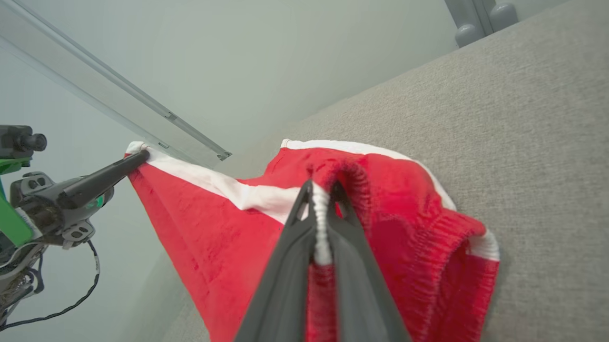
### Please tell me the depth of the surface at [346, 43] as seen from the camera.
A) 0.546 m
B) 2.103 m
C) 0.856 m
D) 1.341 m
A) 0.546 m

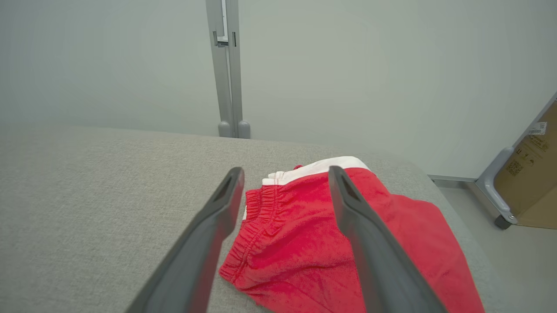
### Please tell me the depth of the garment at [296, 243] as seen from the camera.
A) 0.168 m
B) 0.291 m
C) 0.056 m
D) 0.097 m
A) 0.168 m

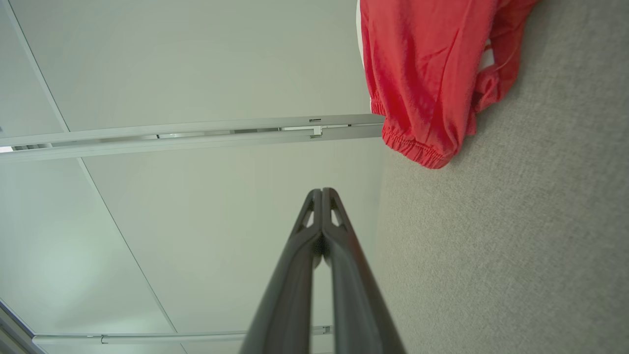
### Please tell me the depth of the garment at [423, 74] as seen from the camera.
A) 0.147 m
B) 0.227 m
A) 0.147 m

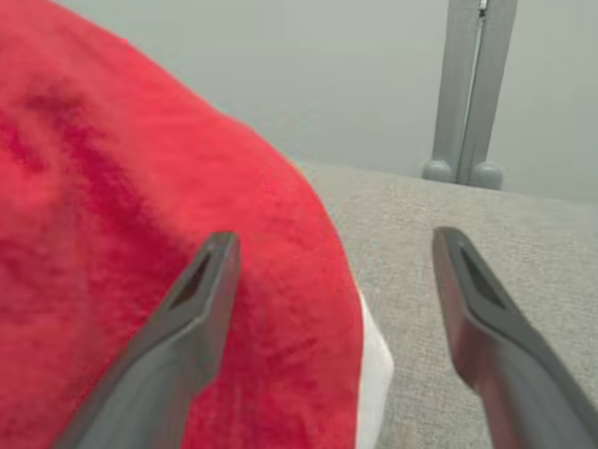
### Please tell me the depth of the surface at [443, 9] as seen from the camera.
A) 0.879 m
B) 0.530 m
B) 0.530 m

